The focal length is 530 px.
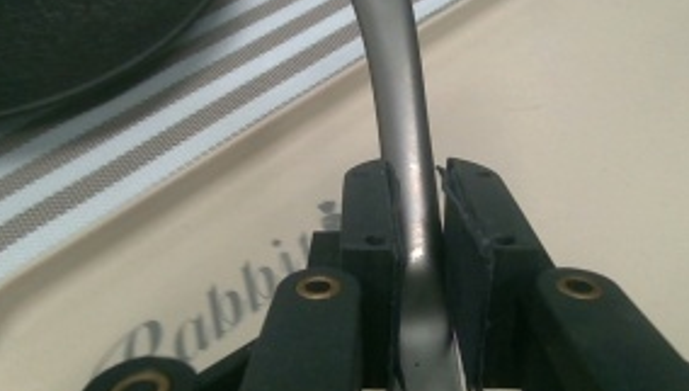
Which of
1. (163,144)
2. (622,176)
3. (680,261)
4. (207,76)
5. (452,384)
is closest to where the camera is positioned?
(452,384)

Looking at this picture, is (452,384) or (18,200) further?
(18,200)

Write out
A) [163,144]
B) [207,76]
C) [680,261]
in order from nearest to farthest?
[680,261] < [163,144] < [207,76]

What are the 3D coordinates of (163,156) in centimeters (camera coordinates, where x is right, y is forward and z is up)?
(-7.2, 21.2, 1.6)

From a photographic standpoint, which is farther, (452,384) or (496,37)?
(496,37)

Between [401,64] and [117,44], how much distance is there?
172 mm

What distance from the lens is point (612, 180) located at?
0.19 m

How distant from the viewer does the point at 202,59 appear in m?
0.25

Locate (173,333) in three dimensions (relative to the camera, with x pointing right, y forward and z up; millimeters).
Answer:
(-53, 166, -43)

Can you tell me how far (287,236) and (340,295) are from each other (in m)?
0.12

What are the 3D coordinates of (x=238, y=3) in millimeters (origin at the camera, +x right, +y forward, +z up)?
(-55, 272, 100)

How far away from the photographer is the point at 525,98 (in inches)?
8.71

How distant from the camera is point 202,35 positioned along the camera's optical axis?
0.844 feet

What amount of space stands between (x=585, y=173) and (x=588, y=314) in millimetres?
150

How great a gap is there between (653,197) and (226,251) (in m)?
0.15

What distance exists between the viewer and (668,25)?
9.77 inches

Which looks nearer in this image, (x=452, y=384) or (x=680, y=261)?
(x=452, y=384)

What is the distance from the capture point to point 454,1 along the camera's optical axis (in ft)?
0.88

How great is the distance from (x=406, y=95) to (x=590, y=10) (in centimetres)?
20.2

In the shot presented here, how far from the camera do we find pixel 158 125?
222mm

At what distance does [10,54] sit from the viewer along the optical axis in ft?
0.79

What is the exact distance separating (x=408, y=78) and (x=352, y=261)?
0.159ft

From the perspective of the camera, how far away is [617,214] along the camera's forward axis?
18.5 cm
